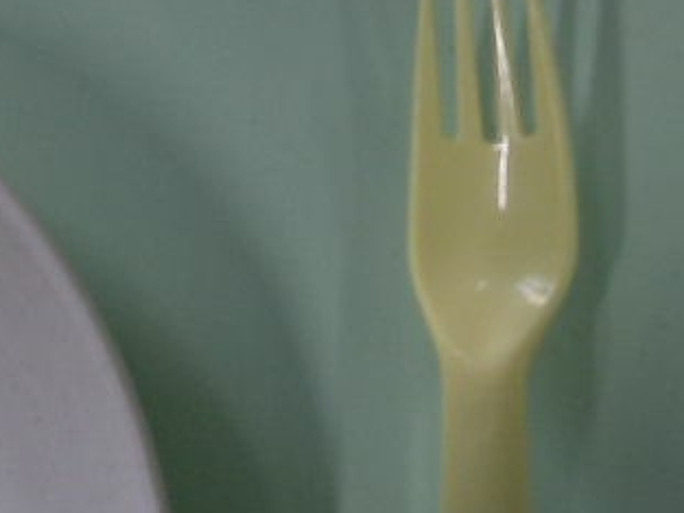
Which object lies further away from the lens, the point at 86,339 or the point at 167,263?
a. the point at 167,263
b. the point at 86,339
a. the point at 167,263
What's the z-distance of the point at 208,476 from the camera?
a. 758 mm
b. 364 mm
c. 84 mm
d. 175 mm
d. 175 mm
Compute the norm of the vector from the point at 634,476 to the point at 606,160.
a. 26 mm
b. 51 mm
b. 51 mm
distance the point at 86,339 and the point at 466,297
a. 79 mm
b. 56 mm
b. 56 mm
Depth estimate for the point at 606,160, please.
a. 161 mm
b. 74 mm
a. 161 mm
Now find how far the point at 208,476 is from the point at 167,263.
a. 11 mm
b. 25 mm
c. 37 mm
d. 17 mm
c. 37 mm
